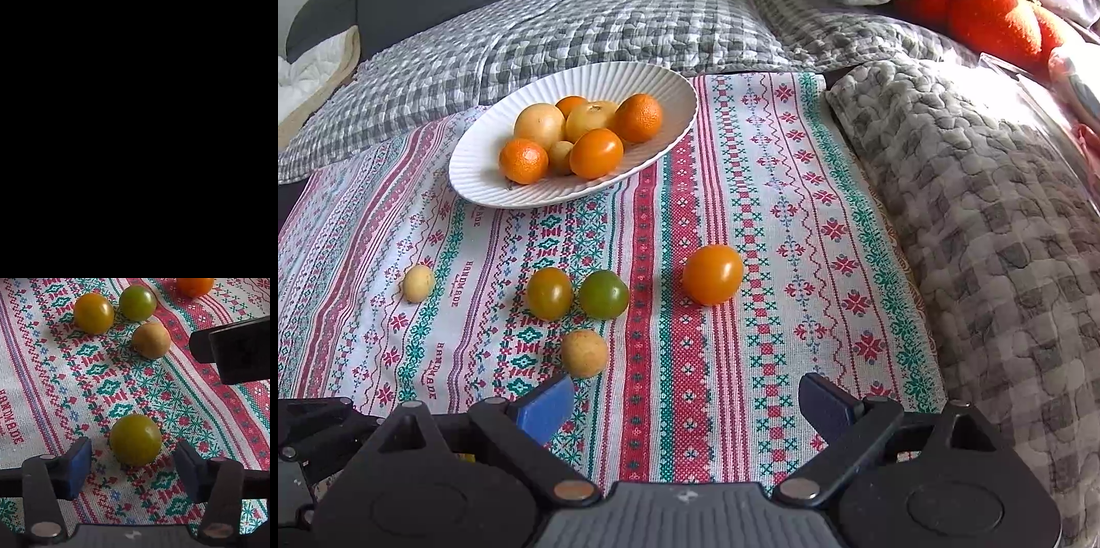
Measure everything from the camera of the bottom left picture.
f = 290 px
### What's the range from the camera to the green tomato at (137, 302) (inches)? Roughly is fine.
The green tomato at (137, 302) sits about 8 inches away.

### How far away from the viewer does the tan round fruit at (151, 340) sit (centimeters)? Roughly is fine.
Estimated at 19 centimeters.

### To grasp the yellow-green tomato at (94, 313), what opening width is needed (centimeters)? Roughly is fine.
Roughly 3 centimeters.

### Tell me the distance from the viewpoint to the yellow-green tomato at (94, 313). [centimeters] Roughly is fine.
20 centimeters or so.

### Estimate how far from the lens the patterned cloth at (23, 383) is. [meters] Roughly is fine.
Its depth is about 0.18 meters.

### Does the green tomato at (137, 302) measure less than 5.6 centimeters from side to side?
Yes.

